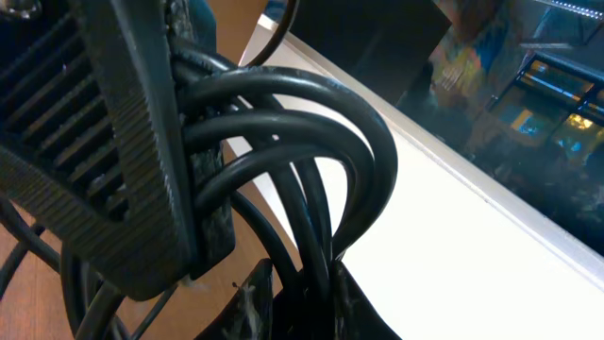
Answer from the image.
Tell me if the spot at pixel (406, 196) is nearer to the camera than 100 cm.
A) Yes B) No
A) Yes
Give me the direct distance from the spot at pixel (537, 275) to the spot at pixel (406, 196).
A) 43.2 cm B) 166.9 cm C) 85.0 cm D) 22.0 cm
D) 22.0 cm
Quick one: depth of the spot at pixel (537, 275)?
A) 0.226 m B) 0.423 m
B) 0.423 m
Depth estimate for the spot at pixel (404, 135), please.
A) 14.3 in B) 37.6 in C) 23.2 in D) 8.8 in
C) 23.2 in
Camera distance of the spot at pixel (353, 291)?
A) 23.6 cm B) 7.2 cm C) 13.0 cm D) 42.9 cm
B) 7.2 cm
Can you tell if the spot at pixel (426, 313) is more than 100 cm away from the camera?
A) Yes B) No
B) No
